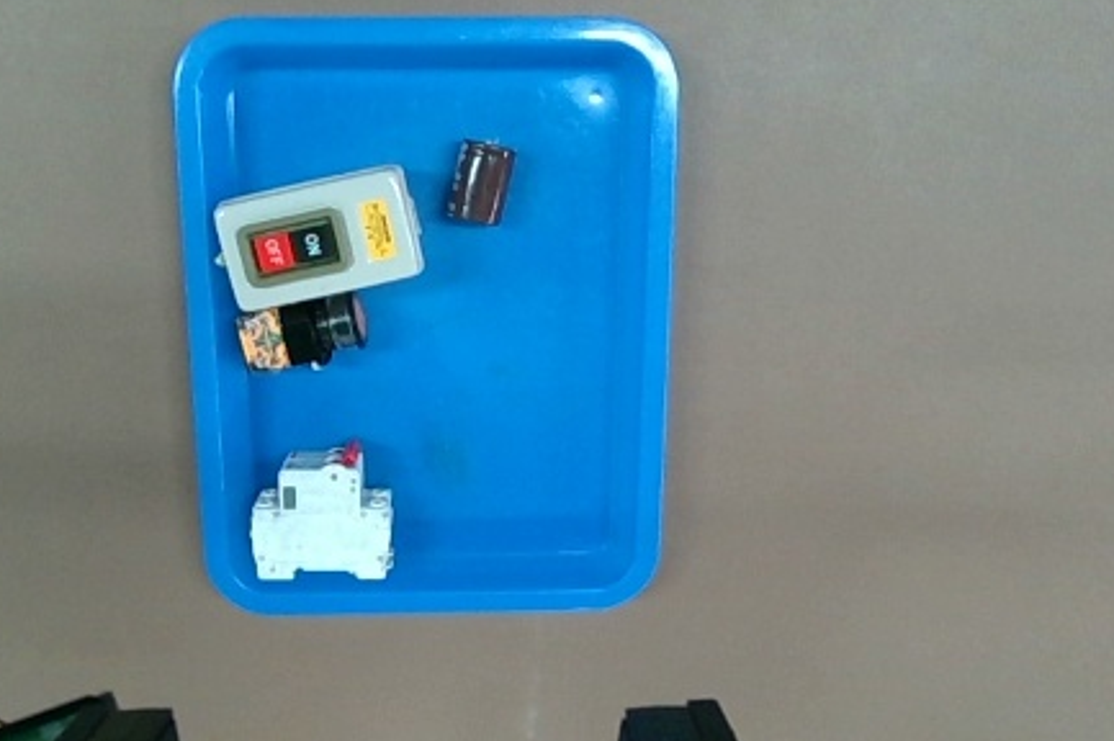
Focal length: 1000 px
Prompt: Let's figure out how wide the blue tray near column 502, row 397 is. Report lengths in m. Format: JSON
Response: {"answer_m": 0.262}

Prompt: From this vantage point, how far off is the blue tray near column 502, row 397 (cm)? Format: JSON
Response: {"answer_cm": 58.8}

